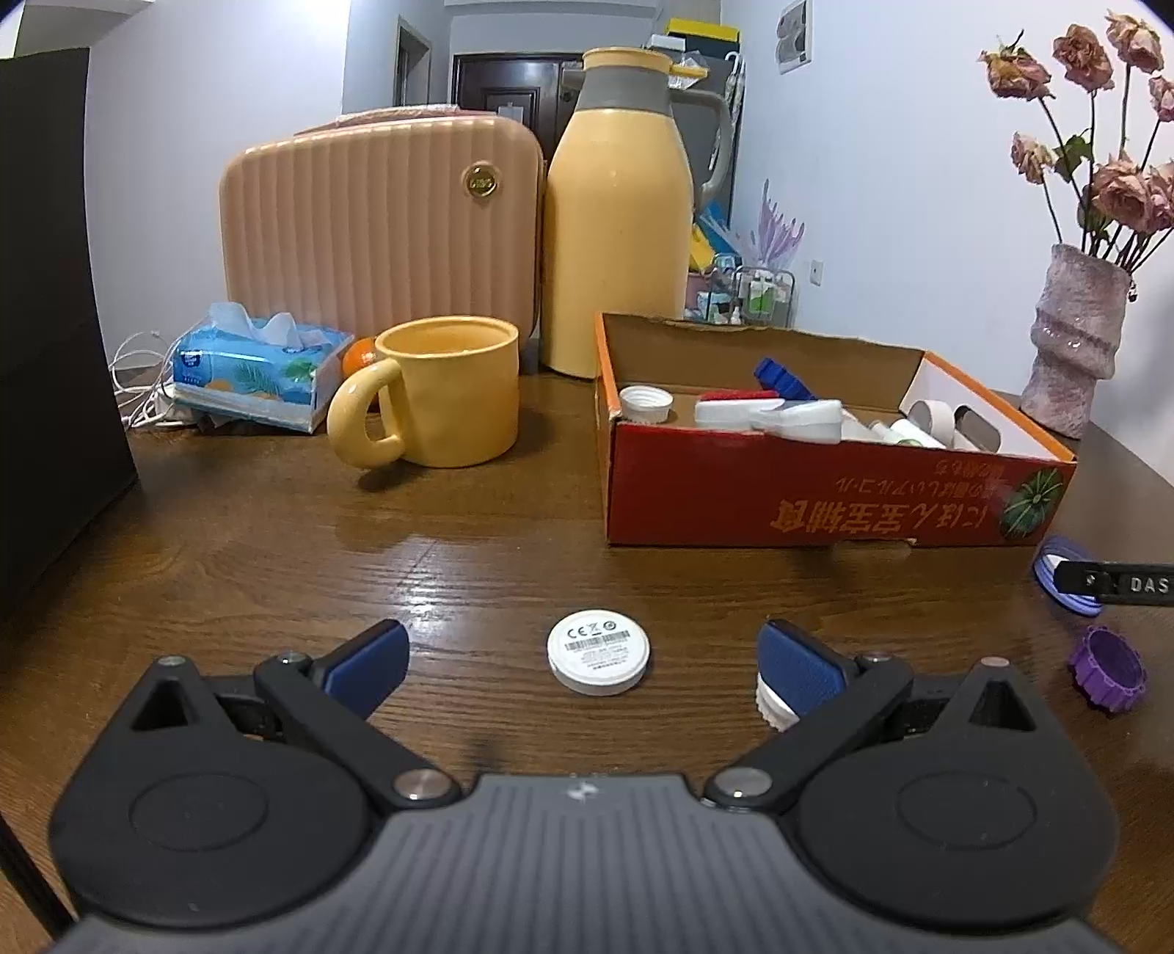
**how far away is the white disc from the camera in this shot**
The depth is 21.0 centimetres.

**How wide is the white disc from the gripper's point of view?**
Just about 4.1 centimetres.

